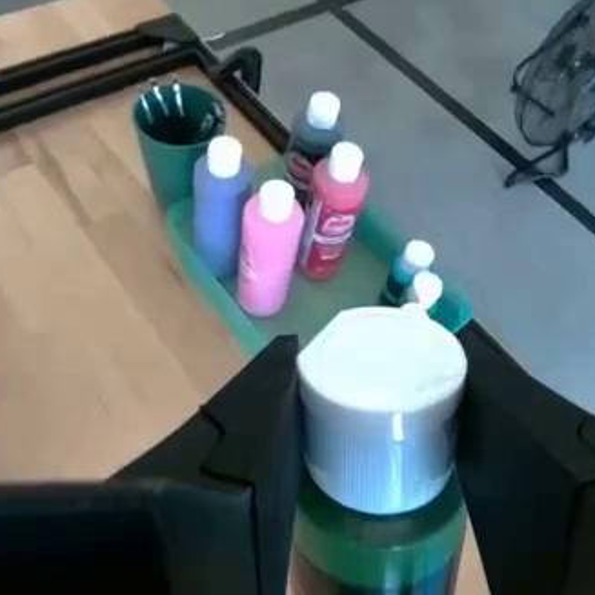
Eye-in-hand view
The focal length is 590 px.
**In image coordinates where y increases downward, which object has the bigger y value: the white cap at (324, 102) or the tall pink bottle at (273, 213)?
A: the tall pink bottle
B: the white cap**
A

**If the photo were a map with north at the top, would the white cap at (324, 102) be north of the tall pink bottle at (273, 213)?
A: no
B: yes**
B

